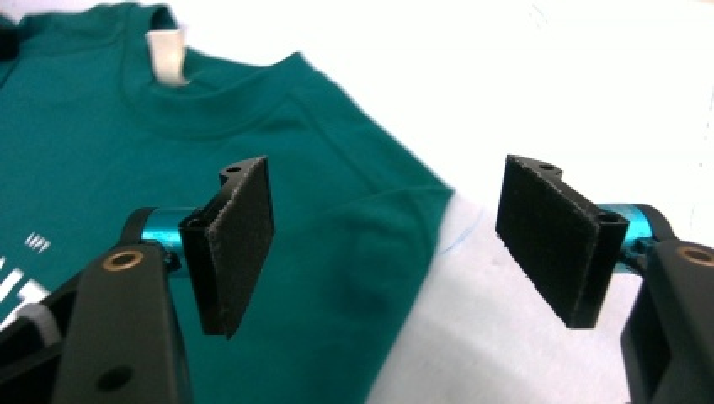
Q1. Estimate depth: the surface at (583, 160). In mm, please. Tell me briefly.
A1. Seen from the camera, the surface at (583, 160) lies at a depth of 155 mm.

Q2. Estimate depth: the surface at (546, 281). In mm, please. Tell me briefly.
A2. Seen from the camera, the surface at (546, 281) lies at a depth of 89 mm.

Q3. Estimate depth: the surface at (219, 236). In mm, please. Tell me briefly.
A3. Seen from the camera, the surface at (219, 236) lies at a depth of 76 mm.

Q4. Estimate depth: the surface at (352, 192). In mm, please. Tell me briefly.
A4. Seen from the camera, the surface at (352, 192) lies at a depth of 156 mm.

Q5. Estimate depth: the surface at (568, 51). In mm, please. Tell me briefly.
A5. Seen from the camera, the surface at (568, 51) lies at a depth of 186 mm.

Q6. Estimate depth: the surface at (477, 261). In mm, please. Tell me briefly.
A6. Seen from the camera, the surface at (477, 261) lies at a depth of 140 mm.

